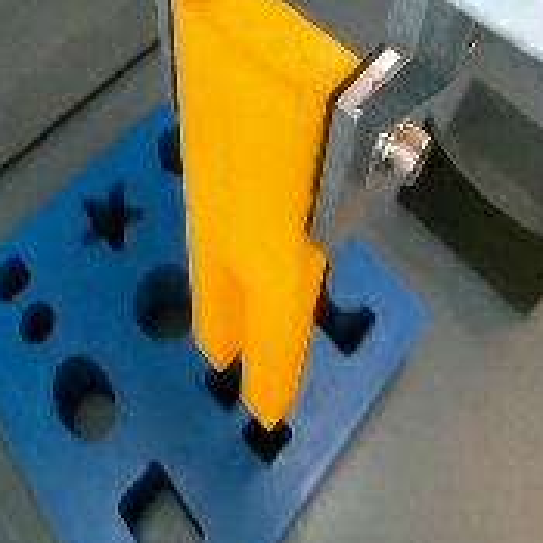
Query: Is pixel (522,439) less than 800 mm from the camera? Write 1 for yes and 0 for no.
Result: 1
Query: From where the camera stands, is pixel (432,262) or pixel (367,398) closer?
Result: Pixel (367,398)
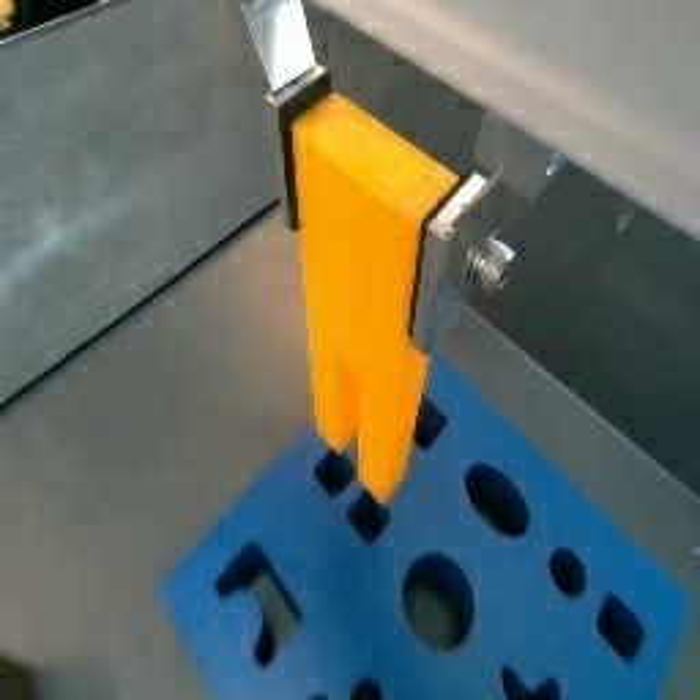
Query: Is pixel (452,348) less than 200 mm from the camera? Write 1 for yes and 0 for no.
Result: 0
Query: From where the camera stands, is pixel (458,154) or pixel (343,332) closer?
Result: Pixel (343,332)
